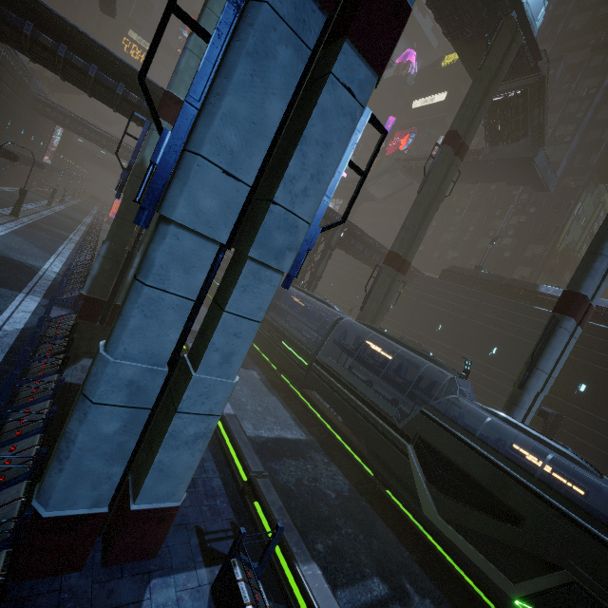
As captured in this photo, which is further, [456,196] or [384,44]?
[456,196]

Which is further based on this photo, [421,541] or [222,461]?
[421,541]

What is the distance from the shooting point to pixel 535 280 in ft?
117

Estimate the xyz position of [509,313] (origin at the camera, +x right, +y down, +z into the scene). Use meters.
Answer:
(17.87, 0.78, 26.41)

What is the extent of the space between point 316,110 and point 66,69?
19.6m

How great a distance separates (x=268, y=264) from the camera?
190 inches

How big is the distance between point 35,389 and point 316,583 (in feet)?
26.4

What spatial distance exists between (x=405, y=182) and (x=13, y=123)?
49.8 meters

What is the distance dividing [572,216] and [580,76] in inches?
721

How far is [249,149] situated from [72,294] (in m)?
14.0

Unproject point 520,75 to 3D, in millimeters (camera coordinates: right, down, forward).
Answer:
(19084, -20175, 26844)

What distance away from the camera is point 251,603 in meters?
4.82

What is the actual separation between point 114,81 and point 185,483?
68.6 feet

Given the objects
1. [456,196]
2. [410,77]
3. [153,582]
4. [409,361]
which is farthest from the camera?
[410,77]

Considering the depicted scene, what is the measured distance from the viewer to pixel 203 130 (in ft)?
12.7

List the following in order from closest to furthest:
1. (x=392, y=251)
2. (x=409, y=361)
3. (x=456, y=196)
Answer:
(x=409, y=361) → (x=392, y=251) → (x=456, y=196)

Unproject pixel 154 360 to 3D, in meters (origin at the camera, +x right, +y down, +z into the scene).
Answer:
(-2.18, 0.82, 4.42)

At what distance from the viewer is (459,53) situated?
26438 millimetres

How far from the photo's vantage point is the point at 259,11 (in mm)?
3746

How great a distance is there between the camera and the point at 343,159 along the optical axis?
5.27 metres

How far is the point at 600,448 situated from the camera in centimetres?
2003

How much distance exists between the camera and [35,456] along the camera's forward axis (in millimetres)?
5031

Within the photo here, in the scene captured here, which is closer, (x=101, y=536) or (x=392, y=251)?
(x=101, y=536)
